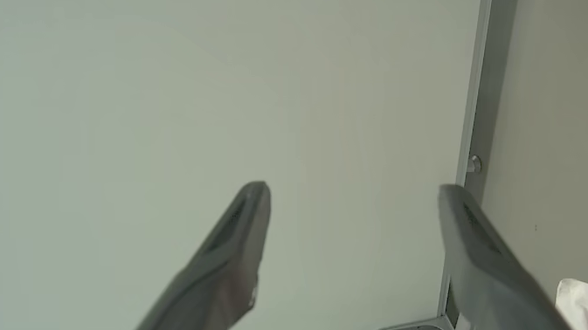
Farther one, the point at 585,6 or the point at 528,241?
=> The point at 528,241.
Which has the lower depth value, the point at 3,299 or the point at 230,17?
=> The point at 230,17.
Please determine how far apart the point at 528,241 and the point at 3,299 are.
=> Approx. 98.1 cm.
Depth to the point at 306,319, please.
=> Approx. 100.3 cm.
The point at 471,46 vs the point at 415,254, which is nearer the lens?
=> The point at 471,46.
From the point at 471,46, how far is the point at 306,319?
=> Approx. 68.4 cm.
